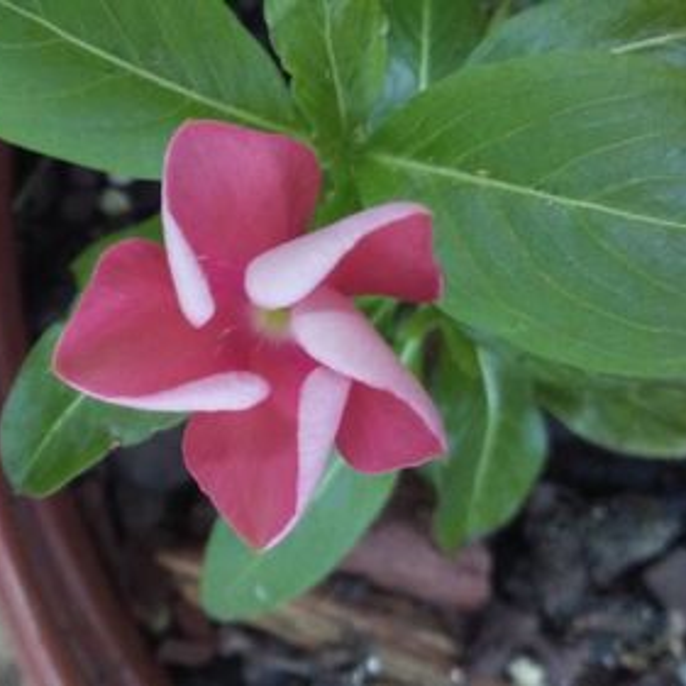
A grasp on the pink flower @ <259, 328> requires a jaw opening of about 4 cm.
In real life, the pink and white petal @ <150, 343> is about 2 cm long.
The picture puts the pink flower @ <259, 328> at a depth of 28 cm.
